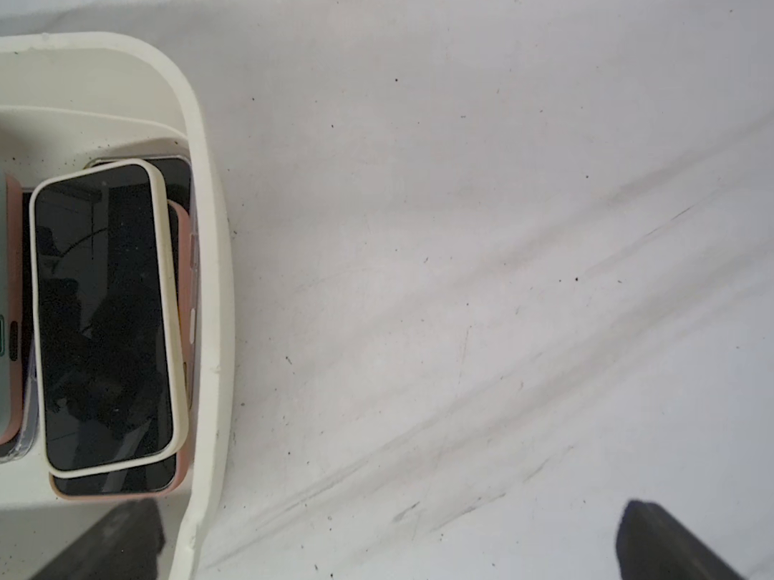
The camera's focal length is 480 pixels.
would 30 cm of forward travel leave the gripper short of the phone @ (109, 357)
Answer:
no
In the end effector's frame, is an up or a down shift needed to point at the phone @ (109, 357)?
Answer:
down
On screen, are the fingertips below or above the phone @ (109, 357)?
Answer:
below
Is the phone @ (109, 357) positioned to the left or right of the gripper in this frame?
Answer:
left
